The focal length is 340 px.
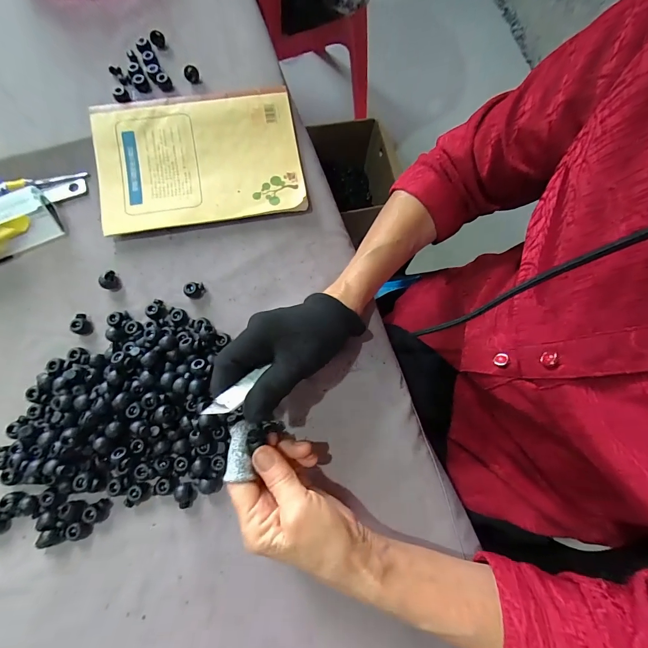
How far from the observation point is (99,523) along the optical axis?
28.8cm

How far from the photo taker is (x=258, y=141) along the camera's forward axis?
371mm

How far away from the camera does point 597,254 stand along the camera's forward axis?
18.6cm

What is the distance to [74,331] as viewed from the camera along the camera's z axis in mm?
318

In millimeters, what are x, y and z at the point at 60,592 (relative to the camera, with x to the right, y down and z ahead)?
(-212, 217, 274)

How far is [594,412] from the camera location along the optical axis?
231 mm

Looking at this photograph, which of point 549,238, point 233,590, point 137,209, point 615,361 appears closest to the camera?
point 615,361

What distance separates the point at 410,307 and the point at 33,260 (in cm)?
41.8

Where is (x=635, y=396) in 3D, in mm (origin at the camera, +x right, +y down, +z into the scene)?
(195, 45, 212)

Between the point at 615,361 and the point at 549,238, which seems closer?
the point at 615,361

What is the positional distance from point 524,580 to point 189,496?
0.269m

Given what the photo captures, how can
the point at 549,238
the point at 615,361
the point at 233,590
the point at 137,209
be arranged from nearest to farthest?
1. the point at 615,361
2. the point at 549,238
3. the point at 233,590
4. the point at 137,209

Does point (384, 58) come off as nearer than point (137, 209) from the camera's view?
No

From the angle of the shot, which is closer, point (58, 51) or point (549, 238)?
point (549, 238)

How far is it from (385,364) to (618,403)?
0.169 meters

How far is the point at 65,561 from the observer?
0.279 metres

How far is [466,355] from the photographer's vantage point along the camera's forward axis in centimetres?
34.1

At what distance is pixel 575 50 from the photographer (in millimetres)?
228

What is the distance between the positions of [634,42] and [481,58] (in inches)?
53.92

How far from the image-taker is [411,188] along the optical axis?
1.096 ft

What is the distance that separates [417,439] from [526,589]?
124 mm

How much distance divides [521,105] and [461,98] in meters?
1.313

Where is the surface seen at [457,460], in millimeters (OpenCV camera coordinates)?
(151, 154, 383)
